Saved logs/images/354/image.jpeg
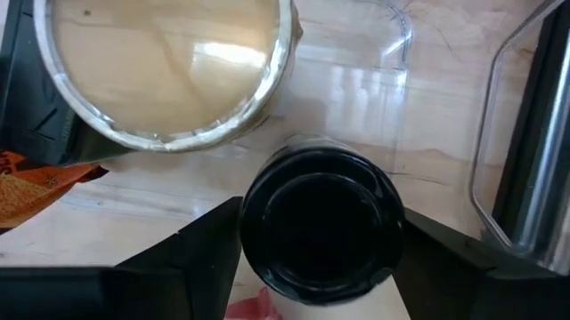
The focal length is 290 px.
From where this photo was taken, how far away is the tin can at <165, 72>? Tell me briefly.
Looks like 2.6 in.
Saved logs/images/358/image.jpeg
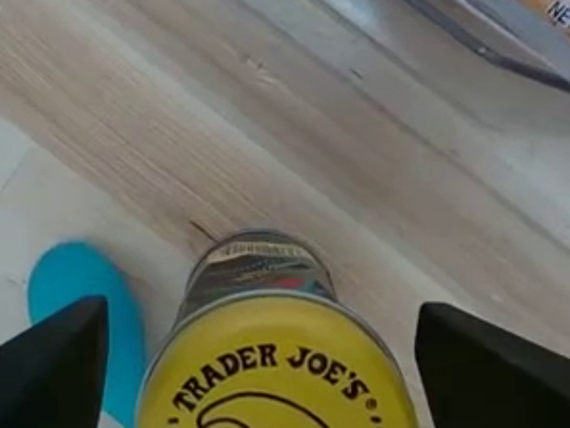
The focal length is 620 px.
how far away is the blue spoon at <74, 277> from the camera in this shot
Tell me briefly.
About 7.9 in.
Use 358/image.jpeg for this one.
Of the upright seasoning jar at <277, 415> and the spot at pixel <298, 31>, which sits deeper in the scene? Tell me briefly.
The spot at pixel <298, 31> is deeper.
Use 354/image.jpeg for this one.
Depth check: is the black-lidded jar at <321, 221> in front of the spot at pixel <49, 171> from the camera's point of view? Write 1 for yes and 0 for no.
1
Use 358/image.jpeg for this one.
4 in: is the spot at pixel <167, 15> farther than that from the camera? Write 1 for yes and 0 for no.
1
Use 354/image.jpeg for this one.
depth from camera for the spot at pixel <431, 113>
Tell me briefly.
It's 7.0 in away.
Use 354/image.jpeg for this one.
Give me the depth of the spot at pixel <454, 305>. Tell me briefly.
Approximately 2.5 in.
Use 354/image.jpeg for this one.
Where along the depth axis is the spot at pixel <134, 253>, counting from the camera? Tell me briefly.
Estimated at 7.8 in.
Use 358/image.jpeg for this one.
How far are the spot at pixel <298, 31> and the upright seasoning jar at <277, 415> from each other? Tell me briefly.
I get 5.5 in.
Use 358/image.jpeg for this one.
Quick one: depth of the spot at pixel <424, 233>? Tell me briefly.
Maybe 8.3 in.
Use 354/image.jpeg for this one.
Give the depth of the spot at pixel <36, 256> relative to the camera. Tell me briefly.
Approximately 7.9 in.
